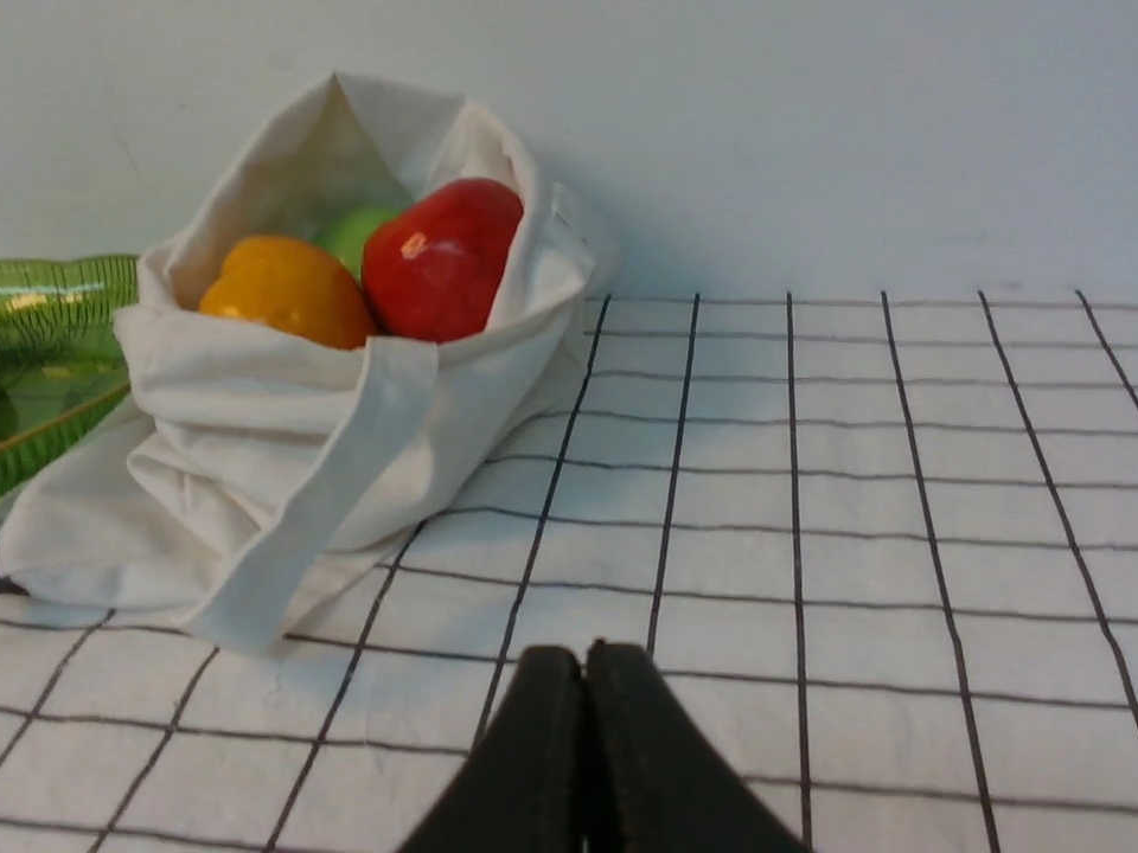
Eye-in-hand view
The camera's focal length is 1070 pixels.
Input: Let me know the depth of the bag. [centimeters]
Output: 39.5
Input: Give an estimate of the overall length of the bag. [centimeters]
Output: 24.9
